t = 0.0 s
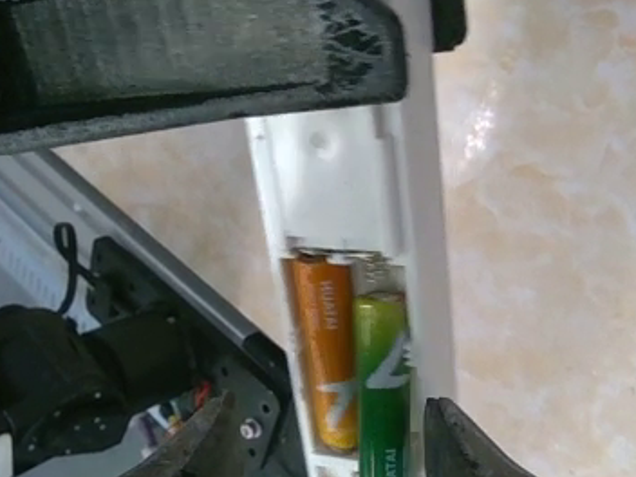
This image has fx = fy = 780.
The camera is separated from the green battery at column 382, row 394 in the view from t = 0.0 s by 14.7 cm.
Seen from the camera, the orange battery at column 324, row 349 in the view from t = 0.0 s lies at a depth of 14.9 cm.
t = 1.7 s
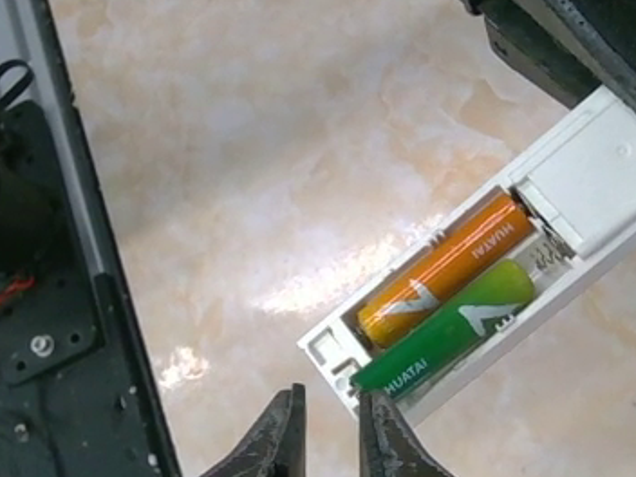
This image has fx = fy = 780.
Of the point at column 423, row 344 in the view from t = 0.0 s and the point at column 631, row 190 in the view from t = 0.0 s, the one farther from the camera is the point at column 631, row 190 in the view from t = 0.0 s.
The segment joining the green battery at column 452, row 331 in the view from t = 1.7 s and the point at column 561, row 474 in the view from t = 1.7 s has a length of 24.8 cm.
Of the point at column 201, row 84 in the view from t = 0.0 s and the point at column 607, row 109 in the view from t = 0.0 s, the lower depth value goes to the point at column 201, row 84 in the view from t = 0.0 s.
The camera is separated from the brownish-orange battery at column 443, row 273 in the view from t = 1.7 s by 16.6 cm.
